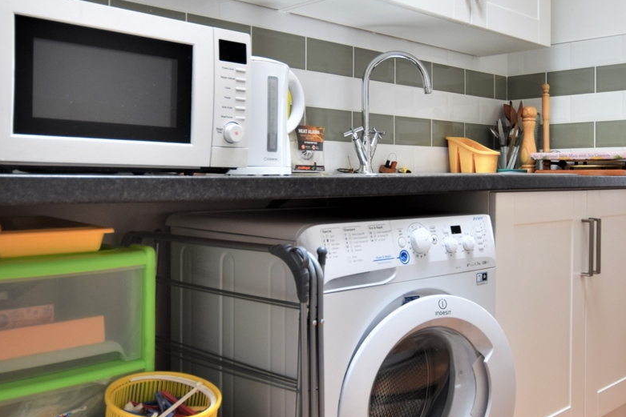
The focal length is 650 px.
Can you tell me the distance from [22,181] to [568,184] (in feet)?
4.77

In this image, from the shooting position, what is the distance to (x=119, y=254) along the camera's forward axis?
1227 millimetres

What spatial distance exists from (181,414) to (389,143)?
4.41ft

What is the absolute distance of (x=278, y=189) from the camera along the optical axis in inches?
45.3

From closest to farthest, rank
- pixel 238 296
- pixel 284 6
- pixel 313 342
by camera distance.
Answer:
pixel 313 342 < pixel 238 296 < pixel 284 6

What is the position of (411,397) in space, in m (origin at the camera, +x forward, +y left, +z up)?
(1.44, -0.22, -0.42)

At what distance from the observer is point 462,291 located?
1.45 metres

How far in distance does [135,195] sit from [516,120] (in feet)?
6.62

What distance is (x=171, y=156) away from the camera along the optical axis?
133 centimetres

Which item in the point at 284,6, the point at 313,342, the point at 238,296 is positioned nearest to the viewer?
the point at 313,342

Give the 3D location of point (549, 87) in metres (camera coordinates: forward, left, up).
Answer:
(2.57, -0.97, 0.49)

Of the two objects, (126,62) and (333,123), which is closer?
(126,62)

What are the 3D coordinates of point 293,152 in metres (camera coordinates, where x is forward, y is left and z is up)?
(1.97, 0.05, 0.17)

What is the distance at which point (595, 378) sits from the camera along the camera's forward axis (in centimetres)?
201

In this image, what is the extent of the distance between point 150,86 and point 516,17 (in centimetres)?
151

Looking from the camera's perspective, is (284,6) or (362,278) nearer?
(362,278)

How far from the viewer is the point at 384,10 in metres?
1.95

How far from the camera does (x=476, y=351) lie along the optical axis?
1.45 metres

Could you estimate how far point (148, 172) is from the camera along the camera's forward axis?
4.54 feet

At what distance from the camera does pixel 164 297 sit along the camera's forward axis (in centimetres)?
168

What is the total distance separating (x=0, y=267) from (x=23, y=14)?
438mm

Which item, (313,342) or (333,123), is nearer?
(313,342)

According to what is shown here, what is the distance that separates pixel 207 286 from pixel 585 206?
1166 mm
